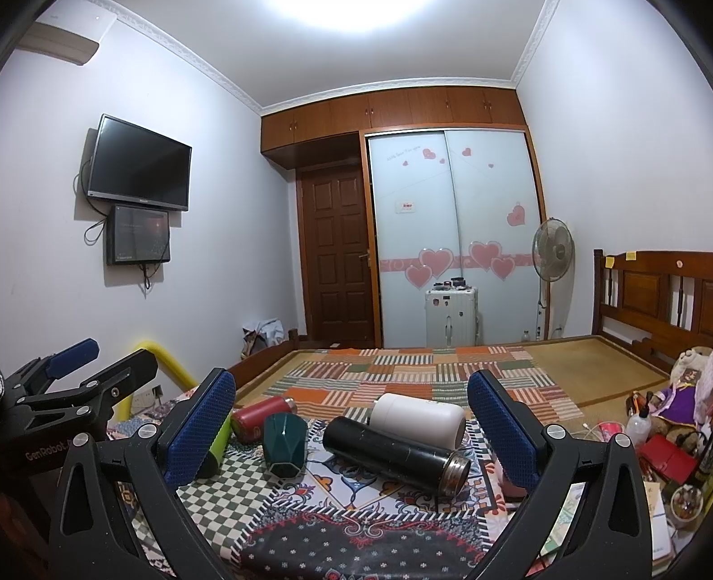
- farther of the point at [364, 402] and the point at [451, 157]: the point at [451, 157]
- the point at [541, 389] or the point at [199, 119] farther away: the point at [199, 119]
- viewer distance to the point at [551, 398]: 741 mm
- the point at [212, 394]-the point at [183, 226] closer to camera: the point at [212, 394]
